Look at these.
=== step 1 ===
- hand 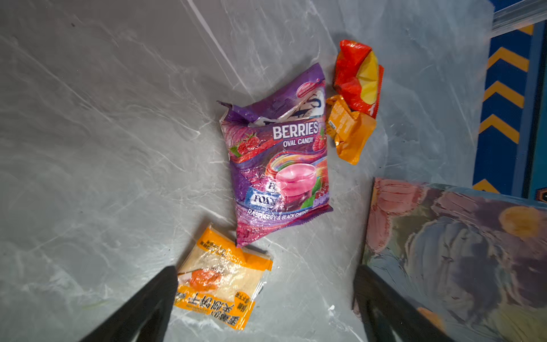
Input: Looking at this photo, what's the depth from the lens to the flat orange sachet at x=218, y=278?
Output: Approximately 187 mm
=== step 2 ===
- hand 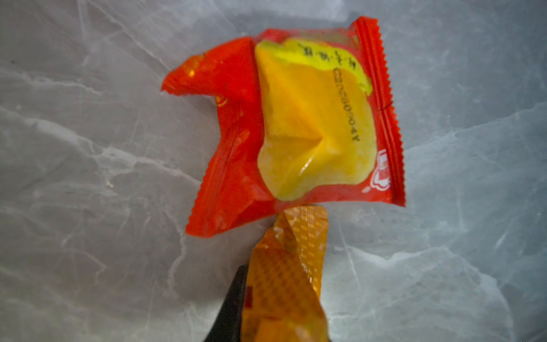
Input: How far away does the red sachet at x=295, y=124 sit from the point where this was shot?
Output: Approximately 63 mm
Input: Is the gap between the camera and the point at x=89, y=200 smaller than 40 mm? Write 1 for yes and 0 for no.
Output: 0
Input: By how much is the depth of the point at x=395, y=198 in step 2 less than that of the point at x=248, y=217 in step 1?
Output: 97 mm
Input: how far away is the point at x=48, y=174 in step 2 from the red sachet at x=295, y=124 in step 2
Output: Approximately 115 mm
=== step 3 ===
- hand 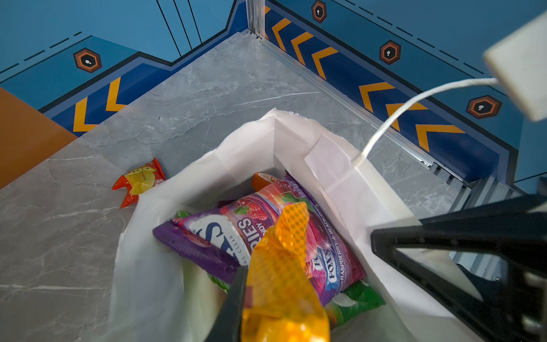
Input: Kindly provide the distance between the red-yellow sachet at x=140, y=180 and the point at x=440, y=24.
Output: Approximately 612 mm
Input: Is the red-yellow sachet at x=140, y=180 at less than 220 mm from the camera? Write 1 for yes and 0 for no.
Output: 0
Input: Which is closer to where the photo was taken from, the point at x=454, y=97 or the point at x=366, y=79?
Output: The point at x=454, y=97
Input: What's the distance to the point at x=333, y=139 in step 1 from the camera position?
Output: Approximately 253 mm
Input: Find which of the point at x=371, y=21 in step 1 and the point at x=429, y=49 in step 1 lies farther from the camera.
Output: The point at x=429, y=49 in step 1
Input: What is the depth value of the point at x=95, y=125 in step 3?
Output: Approximately 491 mm
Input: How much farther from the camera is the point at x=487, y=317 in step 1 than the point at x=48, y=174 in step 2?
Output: 79 mm
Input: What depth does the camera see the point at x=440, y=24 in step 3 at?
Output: Approximately 333 mm
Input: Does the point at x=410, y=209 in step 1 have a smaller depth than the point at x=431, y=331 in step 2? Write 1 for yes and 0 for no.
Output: 0
